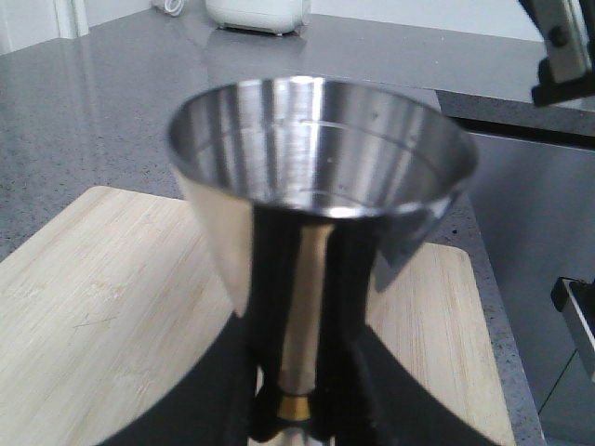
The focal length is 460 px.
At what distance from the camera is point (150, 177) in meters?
0.405

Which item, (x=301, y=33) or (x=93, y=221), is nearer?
(x=93, y=221)

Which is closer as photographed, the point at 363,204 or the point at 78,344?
the point at 363,204

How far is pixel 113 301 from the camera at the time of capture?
0.818 feet

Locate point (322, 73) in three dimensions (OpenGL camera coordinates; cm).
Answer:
(3.9, 21.4, -75.3)

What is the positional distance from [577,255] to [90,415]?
877 mm

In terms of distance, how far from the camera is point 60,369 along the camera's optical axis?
8.28 inches

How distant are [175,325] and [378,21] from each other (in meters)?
1.204

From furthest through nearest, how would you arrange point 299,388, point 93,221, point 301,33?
1. point 301,33
2. point 93,221
3. point 299,388

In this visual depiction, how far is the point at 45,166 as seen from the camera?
403mm

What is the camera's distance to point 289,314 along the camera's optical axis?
7.3 centimetres

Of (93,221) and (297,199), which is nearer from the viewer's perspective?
(297,199)

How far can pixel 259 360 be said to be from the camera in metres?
0.084

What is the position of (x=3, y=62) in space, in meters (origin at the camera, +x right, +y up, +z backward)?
(-0.403, 0.194, -0.633)

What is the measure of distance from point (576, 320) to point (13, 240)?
46.9 centimetres

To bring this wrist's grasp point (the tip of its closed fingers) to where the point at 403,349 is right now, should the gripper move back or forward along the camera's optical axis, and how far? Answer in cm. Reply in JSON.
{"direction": "forward", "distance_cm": 12.1}

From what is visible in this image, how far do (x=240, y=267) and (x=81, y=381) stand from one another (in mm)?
176

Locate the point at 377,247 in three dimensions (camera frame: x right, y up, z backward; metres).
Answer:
(0.011, -0.006, -0.064)

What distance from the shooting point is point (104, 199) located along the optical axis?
33.3cm

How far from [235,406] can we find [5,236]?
1.021 feet

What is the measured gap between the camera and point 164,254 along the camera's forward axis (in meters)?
0.287

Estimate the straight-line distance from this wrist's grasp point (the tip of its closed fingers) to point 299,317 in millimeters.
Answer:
45

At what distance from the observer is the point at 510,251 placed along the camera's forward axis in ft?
2.818

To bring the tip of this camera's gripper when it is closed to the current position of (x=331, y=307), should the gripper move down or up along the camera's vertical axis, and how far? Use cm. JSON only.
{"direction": "up", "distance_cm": 1.7}

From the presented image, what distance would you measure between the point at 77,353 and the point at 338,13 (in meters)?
1.224

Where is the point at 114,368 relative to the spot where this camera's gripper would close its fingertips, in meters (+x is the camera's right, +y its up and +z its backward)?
(-0.084, -0.043, -0.097)

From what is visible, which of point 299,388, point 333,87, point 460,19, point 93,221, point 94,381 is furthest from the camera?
point 460,19
